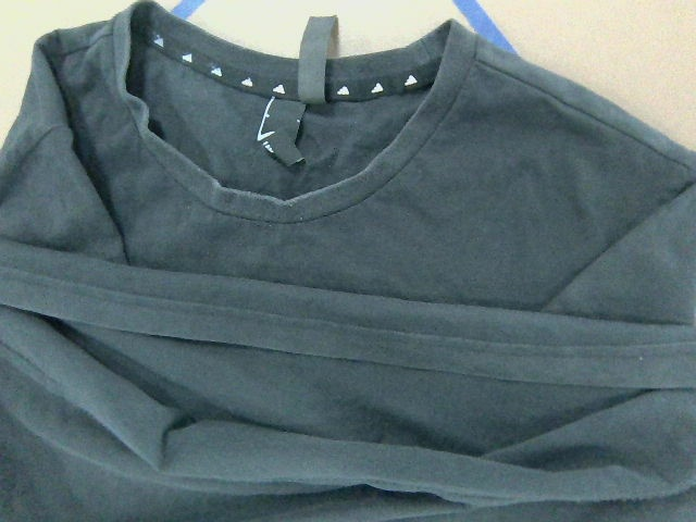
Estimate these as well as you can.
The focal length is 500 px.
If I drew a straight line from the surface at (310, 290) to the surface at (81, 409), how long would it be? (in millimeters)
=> approx. 167mm
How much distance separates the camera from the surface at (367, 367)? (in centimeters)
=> approx. 28.9cm
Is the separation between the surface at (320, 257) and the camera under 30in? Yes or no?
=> yes
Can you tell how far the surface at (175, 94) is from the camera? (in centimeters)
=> approx. 29.9cm
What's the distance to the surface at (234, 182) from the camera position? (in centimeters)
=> approx. 29.6cm
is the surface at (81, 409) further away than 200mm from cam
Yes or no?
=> yes
